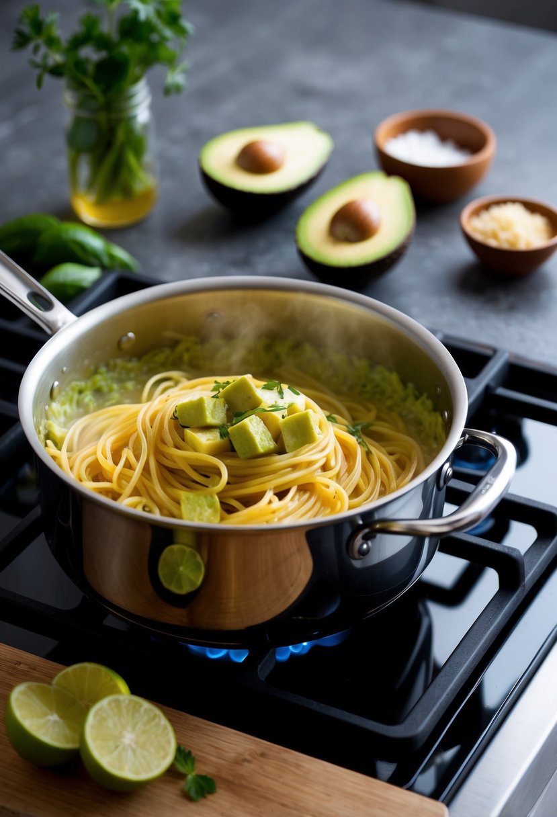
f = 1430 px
Lengthwise, the cooked spaghetti comes in at around 9 inches.
The real-world width of the lime slice at 127,742 is close to 2 inches.
Comparing the grated cheese in bowl at 510,226 with the halved avocado at 263,166 by longest dimension, the larger is the halved avocado.
The estimated width of the wooden bowl at 439,177 is 4 inches.
A grasp on the glass mason jar requires a jaw opening of about 3 inches.
The real width of the halved avocado at 263,166 is roughly 3 inches.
